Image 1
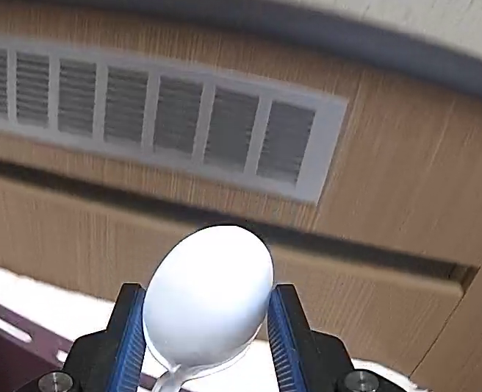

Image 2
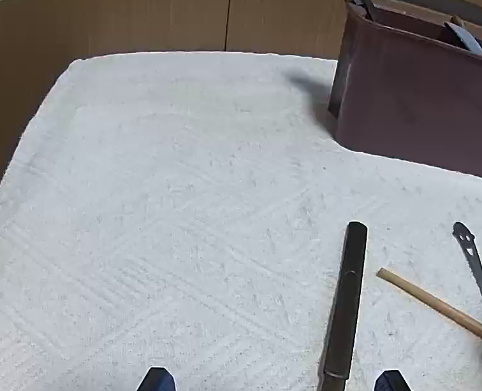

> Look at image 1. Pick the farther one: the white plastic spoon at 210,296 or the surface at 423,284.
The surface at 423,284
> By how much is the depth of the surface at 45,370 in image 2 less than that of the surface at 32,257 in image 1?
24 cm
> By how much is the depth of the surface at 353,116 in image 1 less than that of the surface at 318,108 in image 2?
6 cm
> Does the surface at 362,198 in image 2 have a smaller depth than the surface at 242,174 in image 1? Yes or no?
Yes
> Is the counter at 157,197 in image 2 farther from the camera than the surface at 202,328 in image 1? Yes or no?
Yes
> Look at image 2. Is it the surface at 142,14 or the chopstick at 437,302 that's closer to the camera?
The chopstick at 437,302
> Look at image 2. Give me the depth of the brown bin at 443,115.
26 cm
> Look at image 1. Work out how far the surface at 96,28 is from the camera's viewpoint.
27 cm
